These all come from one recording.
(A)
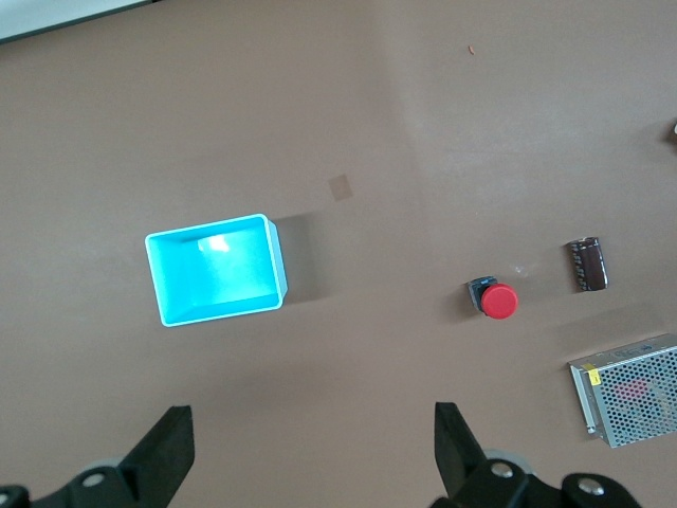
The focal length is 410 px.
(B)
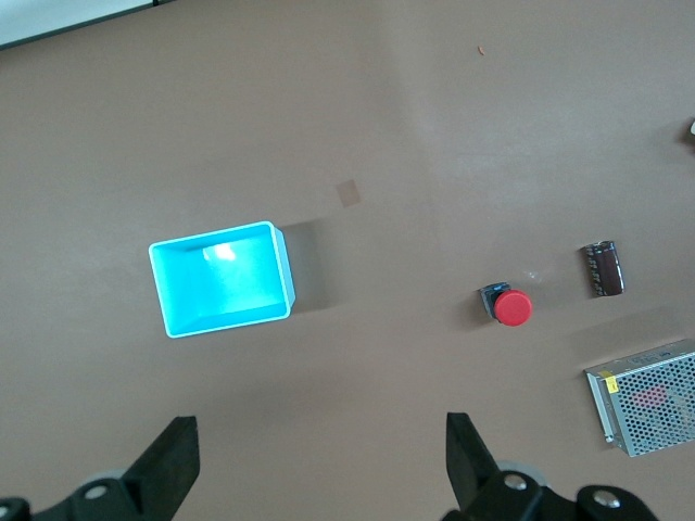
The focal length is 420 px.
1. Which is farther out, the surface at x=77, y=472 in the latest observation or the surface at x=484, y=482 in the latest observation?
surface at x=77, y=472 in the latest observation
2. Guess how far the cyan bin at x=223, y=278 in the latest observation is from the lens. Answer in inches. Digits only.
20.9
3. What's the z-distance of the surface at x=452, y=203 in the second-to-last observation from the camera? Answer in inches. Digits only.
20.0
